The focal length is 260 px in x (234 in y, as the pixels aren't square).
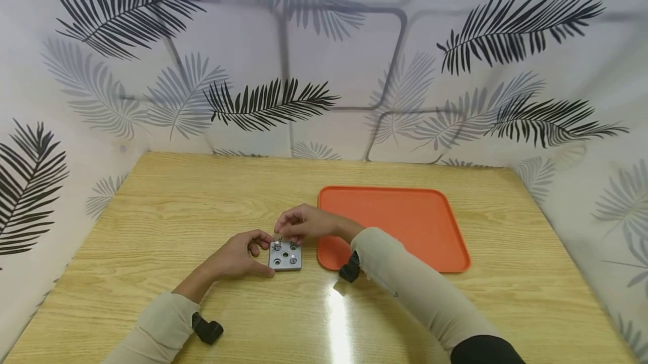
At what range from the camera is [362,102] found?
0.529 metres

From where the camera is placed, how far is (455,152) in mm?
657

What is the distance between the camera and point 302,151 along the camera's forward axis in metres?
0.669

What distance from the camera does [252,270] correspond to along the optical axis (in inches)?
17.83

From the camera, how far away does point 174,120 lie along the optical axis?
578 millimetres

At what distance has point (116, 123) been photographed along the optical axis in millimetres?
551

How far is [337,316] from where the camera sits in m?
0.453

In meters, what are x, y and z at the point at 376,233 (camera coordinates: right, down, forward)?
(0.085, 0.091, 0.418)

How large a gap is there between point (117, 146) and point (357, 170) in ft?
1.858

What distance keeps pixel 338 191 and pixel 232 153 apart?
0.989ft

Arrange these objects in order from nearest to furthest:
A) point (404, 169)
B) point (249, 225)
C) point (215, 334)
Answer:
point (215, 334) → point (249, 225) → point (404, 169)

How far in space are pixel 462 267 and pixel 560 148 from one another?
370mm

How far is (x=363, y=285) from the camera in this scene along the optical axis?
1.587ft

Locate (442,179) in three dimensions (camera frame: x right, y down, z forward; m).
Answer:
(0.309, -0.010, 0.676)

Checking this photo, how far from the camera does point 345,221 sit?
0.454m

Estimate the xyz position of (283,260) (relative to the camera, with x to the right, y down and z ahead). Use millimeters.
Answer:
(-74, 164, 495)

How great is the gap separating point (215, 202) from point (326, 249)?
281 mm

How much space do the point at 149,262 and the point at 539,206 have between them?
876 mm

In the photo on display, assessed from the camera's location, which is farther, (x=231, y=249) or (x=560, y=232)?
(x=560, y=232)

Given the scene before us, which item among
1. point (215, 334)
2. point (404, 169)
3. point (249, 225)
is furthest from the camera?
point (404, 169)

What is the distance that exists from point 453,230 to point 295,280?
1.149ft

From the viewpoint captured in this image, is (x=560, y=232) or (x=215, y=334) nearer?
(x=215, y=334)

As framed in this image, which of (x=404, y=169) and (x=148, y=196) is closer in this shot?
(x=148, y=196)
